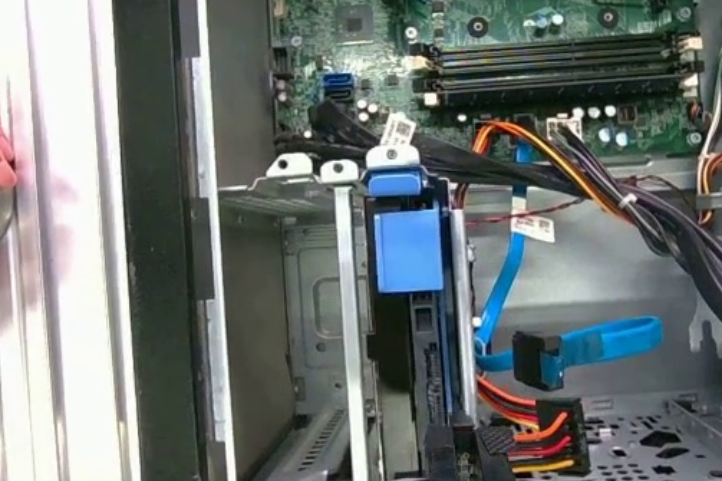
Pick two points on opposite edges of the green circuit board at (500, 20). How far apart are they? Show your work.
True size: about 24.4 cm
Edge pixels: (273, 20), (694, 20)
Size in pixels = 694 - 273 = 421 px
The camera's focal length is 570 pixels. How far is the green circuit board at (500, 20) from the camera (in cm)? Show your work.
Distance = focal length * true size / size in pixels = 570 * 24.4 / 421 = 33.0 cm
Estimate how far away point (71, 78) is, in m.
0.354
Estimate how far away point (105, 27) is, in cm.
35.4
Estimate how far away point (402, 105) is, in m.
0.329
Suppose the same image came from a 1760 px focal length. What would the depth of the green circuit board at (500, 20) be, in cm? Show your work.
Distance = focal length * true size / size in pixels = 1760 * 24.4 / 421 = 102.0 cm
